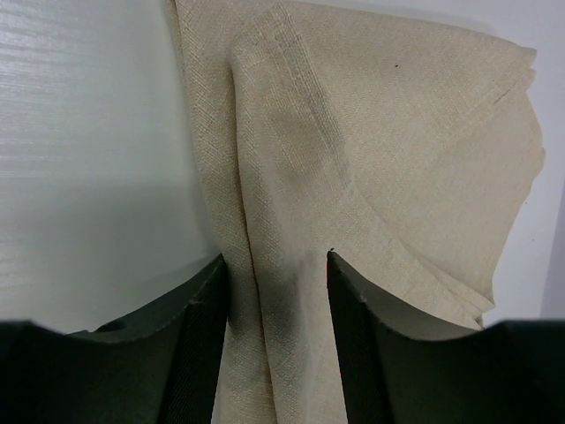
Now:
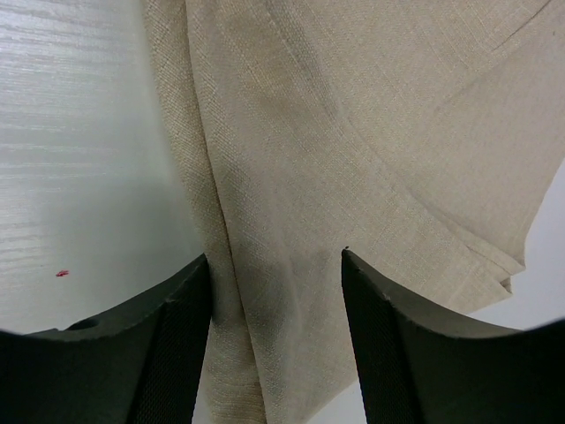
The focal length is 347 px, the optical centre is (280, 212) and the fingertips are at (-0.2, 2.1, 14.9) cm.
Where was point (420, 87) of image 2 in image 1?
[413, 151]
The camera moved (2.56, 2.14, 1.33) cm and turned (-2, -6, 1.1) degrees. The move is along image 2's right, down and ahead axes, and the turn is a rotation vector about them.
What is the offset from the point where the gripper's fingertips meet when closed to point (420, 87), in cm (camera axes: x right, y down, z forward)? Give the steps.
In image 1: (413, 151)
Lens distortion: small
Corrected for the turn = (413, 151) rotated by (2, 6, -1.1) degrees = (456, 132)
Shift in y = 132 − 87 = 45 px
Pixels from centre = 132 − 212 = -80 px
Depth = (focal length × move down − pixels from centre × move ahead) ÷ shift = (347 × 2.14 − (-80) × 1.33) ÷ 45 = (742.58 − (-106.4)) ÷ 45 = 848.98 ÷ 45 = 18.9 cm
Right of the camera = (x − centre x) × depth ÷ focal length = (420 − 280) × 18.9 ÷ 347 = 7.6 cm
Down from the camera = (y − centre y) × depth ÷ focal length = (87 − 212) × 18.9 ÷ 347 = -6.8 cm
From the fingertips = (right, down, depth) − fingertips = (7.6, -6.8, 18.9) − (-0.2, 2.1, 14.9) = (7.8, -8.9, 4.0) cm
Would closing now pinch that exact spot? no
